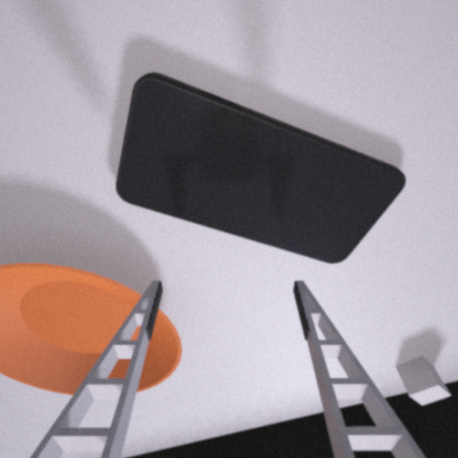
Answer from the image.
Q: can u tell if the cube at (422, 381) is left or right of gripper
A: right
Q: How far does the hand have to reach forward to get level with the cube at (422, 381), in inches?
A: 1.0
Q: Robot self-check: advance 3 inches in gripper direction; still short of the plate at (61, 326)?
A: Nope
